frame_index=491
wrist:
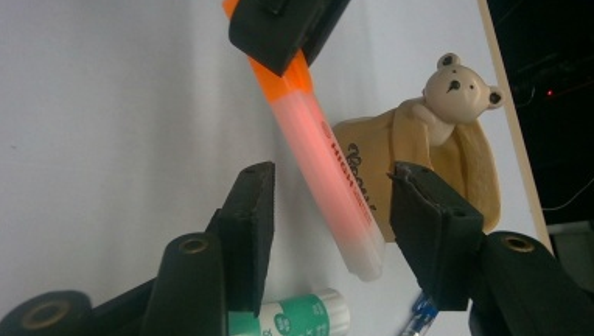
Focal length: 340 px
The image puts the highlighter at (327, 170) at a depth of 5 in.
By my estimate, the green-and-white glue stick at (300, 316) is 6 in from the camera.
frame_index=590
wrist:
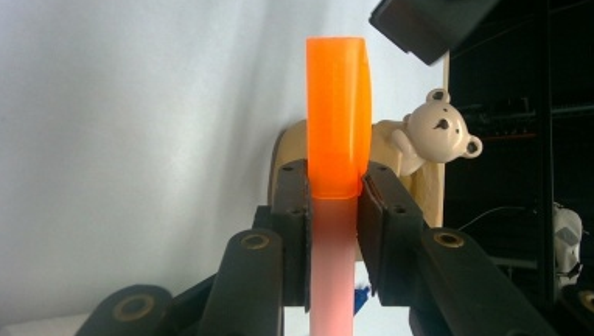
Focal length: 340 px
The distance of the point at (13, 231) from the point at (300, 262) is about 4 in.
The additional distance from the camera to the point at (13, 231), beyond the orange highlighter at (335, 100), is 1 in.
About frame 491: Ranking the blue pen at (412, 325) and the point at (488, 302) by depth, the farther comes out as the blue pen at (412, 325).
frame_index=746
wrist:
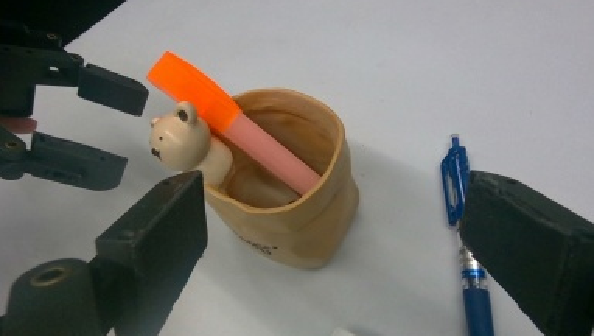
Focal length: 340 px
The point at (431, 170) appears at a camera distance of 8 in.
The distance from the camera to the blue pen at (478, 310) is 6 in.
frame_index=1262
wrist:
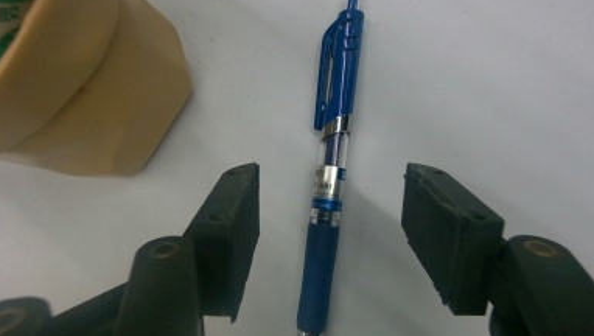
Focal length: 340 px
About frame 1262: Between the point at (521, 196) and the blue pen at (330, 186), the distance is 3 in.
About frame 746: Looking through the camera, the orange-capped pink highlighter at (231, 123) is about 6 in away.
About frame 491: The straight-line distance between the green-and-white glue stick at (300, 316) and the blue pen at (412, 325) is 4 in.
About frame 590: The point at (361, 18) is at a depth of 12 in.
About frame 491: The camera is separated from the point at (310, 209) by 8 in.
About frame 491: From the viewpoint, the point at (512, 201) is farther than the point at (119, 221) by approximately 9 in.
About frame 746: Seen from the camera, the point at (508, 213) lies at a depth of 3 in.
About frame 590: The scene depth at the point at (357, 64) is 3 in.
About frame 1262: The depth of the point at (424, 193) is 3 in.
